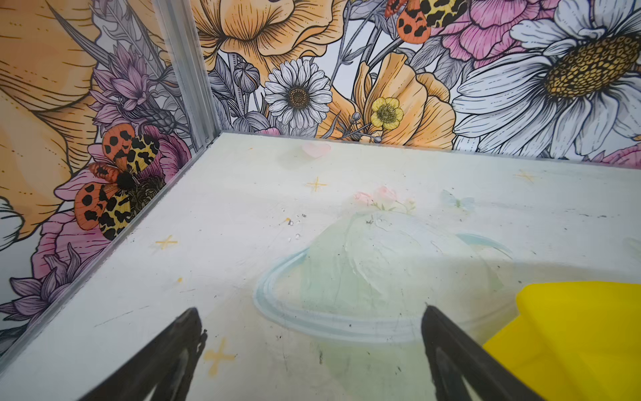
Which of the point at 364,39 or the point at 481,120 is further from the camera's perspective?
the point at 481,120

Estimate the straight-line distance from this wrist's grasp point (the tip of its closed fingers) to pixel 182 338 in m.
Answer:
0.048

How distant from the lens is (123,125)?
314mm

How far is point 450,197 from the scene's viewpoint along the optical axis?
0.318 m

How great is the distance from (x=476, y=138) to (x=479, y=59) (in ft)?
0.437

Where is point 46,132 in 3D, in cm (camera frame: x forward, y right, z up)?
(22.9, -27.3, 5.8)

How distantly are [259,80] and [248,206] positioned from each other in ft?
0.845

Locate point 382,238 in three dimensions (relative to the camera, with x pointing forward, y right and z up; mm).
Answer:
(263, 81, -50)

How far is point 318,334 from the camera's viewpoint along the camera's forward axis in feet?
0.618

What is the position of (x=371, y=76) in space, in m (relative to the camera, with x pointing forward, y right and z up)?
(0.398, 0.103, 0.192)

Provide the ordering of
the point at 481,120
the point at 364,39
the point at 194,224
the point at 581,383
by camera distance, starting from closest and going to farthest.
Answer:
the point at 581,383
the point at 194,224
the point at 364,39
the point at 481,120

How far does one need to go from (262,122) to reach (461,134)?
398mm

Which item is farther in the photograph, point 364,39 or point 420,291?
point 364,39

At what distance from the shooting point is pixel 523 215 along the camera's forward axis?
0.965 ft

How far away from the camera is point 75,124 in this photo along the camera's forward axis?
25.4cm

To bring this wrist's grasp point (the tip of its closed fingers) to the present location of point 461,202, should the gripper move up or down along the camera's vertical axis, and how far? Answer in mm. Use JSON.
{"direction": "up", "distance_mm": 39}

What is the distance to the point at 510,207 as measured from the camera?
305 millimetres

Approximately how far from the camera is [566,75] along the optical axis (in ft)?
1.144

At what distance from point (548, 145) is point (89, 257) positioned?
29.39 inches

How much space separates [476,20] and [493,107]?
0.449 feet

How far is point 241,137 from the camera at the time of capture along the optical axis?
0.440 metres

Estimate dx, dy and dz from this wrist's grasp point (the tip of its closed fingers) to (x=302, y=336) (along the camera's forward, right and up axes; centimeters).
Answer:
(9.3, -0.8, -6.0)

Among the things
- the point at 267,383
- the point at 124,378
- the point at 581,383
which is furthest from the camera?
the point at 267,383

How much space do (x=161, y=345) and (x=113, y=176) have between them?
0.331m

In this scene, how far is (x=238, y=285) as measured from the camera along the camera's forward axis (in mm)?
219

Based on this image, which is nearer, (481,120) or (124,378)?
(124,378)

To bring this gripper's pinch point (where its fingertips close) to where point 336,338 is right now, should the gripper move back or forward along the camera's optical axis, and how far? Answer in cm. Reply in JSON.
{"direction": "forward", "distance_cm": 9.2}
